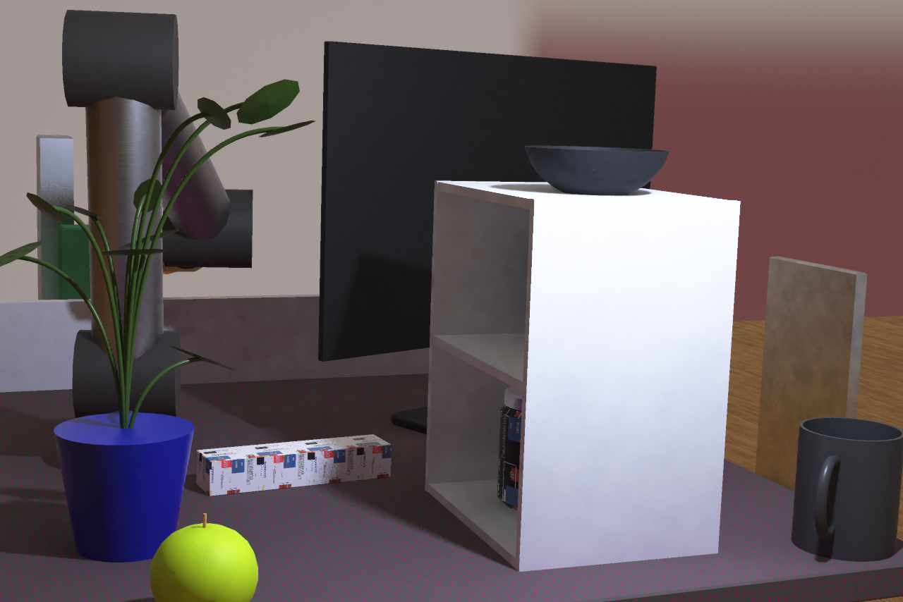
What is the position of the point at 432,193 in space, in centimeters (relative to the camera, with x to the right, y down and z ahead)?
(-2.1, -12.2, 149.9)

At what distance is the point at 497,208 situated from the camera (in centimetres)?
130.1

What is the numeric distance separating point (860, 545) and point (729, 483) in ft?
0.812

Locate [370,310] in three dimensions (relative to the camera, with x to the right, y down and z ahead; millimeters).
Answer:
(-90, 10, 1457)

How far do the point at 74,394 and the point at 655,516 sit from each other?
59.0cm

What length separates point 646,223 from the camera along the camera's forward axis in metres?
1.092

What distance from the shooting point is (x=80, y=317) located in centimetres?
172.6

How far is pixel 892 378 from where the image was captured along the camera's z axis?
532.2 cm

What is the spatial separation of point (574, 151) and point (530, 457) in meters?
0.257

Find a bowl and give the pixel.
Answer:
[596, 168]

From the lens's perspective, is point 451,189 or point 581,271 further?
point 451,189

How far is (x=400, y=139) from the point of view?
145.6 cm

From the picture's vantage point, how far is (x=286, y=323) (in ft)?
5.999

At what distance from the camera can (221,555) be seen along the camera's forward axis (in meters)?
0.938

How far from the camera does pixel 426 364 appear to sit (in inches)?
75.34

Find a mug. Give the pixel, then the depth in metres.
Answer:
[847, 488], 1.146 metres

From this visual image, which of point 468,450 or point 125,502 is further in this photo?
point 468,450

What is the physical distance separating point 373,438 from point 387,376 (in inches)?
19.97

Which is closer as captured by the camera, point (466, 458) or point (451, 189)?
point (451, 189)
